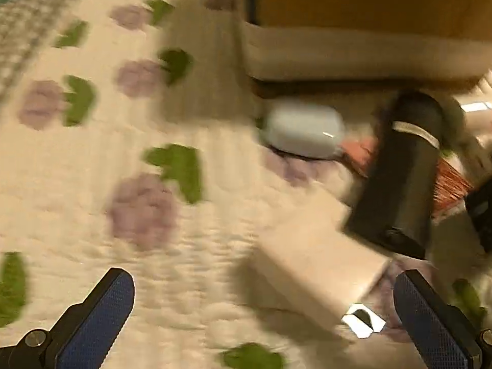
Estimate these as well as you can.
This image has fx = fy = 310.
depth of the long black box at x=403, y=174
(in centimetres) 15 cm
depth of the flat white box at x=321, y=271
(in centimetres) 13 cm
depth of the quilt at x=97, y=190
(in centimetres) 16 cm
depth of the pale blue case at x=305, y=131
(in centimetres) 19 cm
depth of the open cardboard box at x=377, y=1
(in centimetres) 15 cm
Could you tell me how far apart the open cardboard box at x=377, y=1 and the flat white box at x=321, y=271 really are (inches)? 6 in
